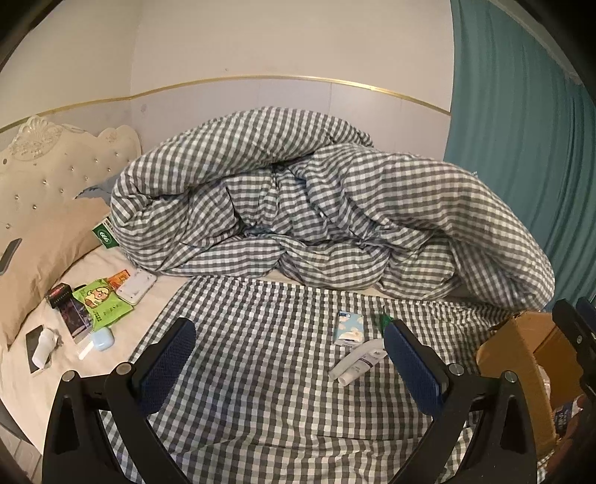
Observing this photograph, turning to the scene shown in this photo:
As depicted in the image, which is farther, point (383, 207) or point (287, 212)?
point (287, 212)

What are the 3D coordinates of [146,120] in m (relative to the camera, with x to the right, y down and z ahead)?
(-0.966, -0.912, 1.129)

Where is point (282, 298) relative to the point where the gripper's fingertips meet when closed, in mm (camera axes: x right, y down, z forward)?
(-16, 58, 364)

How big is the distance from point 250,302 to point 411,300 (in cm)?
36.9

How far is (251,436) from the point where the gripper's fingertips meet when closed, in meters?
0.26

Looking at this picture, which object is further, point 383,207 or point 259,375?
point 383,207

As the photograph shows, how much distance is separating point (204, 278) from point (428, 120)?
4.489ft

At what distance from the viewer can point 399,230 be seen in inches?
16.83

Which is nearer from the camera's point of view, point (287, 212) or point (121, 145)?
point (287, 212)

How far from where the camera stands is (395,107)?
0.97 m

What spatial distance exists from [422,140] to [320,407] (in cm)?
136.4

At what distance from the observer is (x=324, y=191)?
0.45 metres

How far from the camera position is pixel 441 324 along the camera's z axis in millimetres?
422

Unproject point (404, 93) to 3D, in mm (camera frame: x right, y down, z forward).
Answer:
(630, -890, 912)

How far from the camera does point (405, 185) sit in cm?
38.6

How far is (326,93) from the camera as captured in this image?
3.263ft

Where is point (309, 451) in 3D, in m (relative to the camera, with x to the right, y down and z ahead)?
(0.027, 0.262, 0.223)

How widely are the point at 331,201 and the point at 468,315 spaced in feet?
1.44

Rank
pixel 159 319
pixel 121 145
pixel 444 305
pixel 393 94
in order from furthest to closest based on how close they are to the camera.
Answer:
1. pixel 121 145
2. pixel 393 94
3. pixel 444 305
4. pixel 159 319

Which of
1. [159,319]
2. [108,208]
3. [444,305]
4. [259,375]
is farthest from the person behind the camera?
[108,208]

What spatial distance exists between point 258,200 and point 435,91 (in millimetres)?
1258

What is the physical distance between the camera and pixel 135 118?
1115 mm

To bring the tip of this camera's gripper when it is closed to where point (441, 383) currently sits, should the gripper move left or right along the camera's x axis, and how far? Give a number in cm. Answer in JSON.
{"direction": "right", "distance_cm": 5.3}

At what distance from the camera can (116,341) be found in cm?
33.8

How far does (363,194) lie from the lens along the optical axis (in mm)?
412

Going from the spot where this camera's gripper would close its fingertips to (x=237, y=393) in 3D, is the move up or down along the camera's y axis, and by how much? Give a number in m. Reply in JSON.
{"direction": "down", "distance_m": 0.177}

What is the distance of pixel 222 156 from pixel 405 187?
1.146 feet
